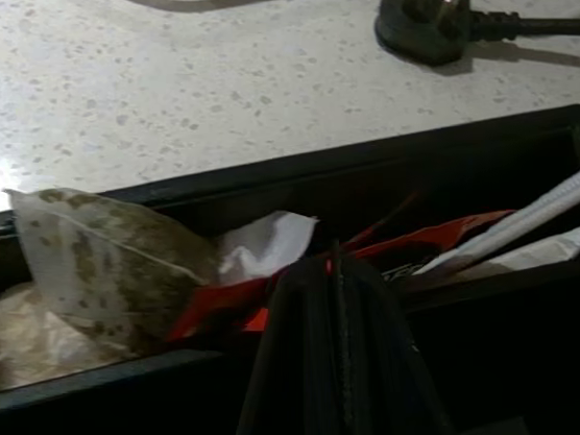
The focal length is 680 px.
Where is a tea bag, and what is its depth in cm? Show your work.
Location: (121, 262)
Edges: (82, 333), (121, 202)
Size in the image = √((121 - 82)² + (333 - 202)²) = 137 px
Actual size ≈ 2.9 cm
Depth = focal length · actual size / size in the image = 680 · 2.9 / 137 = 14.4 cm
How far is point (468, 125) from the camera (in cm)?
16.6
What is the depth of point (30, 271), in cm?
15.4
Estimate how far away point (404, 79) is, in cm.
28.7
